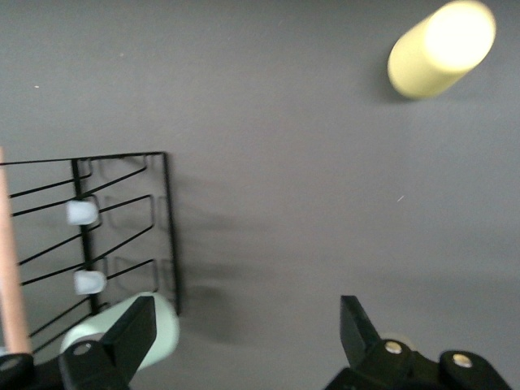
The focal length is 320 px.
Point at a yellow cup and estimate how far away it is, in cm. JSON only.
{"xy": [441, 49], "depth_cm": 26.6}
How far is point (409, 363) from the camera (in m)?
0.097
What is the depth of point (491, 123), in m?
0.349
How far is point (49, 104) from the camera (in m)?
0.417
